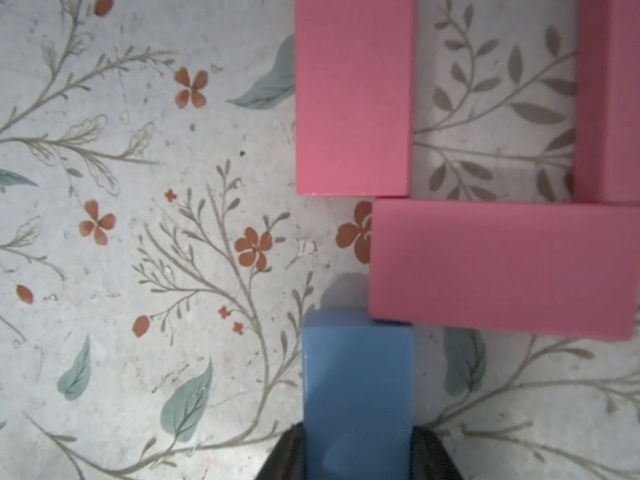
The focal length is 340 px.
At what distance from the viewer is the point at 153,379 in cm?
12.5

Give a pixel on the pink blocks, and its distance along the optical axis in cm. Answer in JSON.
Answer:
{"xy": [506, 268], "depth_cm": 7.3}

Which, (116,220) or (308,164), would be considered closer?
(308,164)

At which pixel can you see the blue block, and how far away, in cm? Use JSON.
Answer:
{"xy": [359, 368], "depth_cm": 8.5}

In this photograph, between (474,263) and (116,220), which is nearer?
(474,263)

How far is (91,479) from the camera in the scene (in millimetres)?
137

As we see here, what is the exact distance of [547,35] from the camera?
0.080m

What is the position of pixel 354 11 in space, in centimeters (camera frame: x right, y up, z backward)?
(0.9, 4.9, -8.1)

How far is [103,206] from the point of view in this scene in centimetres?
12.6

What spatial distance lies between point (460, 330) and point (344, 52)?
0.075m

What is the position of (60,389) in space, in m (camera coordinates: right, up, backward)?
(-0.096, -0.053, -0.138)

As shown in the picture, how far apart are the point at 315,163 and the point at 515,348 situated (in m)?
0.072

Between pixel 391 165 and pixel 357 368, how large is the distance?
0.159 ft

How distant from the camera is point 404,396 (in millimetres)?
82

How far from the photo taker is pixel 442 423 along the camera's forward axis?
0.095m

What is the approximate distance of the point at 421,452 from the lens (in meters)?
0.080

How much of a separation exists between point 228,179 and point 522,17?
0.299 feet

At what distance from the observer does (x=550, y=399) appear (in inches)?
3.34

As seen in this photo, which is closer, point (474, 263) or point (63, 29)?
point (474, 263)
